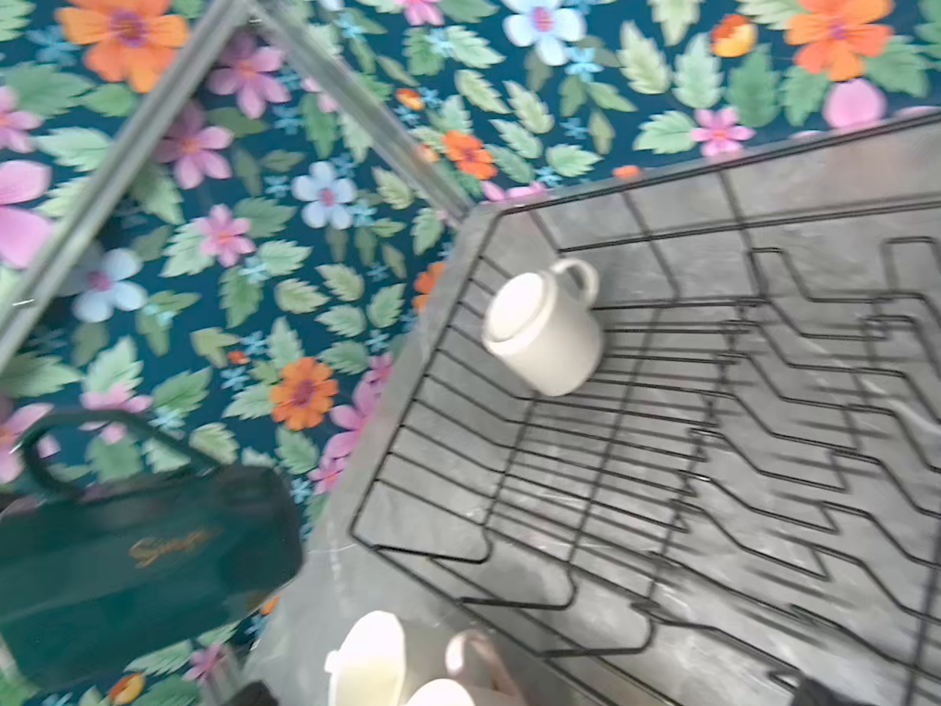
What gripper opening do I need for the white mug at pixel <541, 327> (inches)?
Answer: 4.2
